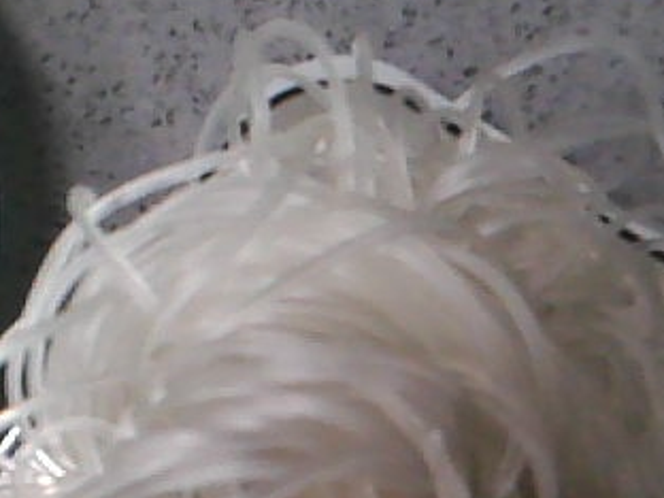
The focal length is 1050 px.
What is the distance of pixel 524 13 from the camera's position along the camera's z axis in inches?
8.14

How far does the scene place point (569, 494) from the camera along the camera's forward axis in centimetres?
11.5

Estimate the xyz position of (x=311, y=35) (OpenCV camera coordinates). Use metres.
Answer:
(-0.004, -0.040, 0.202)

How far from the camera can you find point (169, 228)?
137 mm

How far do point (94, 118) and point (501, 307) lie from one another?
0.363ft

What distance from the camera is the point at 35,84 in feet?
0.676

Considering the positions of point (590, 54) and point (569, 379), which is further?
point (590, 54)

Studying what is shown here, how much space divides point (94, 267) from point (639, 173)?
4.18 inches

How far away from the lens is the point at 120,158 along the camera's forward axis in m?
0.202

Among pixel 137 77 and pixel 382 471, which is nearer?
pixel 382 471

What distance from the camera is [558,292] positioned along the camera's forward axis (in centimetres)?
14.4

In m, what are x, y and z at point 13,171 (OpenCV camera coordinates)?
(-0.061, -0.015, 0.203)

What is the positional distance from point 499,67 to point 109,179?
7.7 cm

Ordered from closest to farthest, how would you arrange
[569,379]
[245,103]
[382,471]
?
[382,471] → [569,379] → [245,103]

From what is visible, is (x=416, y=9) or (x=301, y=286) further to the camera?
(x=416, y=9)

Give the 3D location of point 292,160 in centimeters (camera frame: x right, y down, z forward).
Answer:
(-0.5, -1.2, 13.9)

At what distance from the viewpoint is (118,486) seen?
0.105m

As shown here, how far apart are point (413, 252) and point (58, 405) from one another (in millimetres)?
55

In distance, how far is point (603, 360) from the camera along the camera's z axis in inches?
5.59

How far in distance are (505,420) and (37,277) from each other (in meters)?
0.114

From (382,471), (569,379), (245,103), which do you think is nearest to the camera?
(382,471)

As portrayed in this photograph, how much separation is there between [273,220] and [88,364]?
0.105 feet

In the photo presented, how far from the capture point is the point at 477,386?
0.114 m
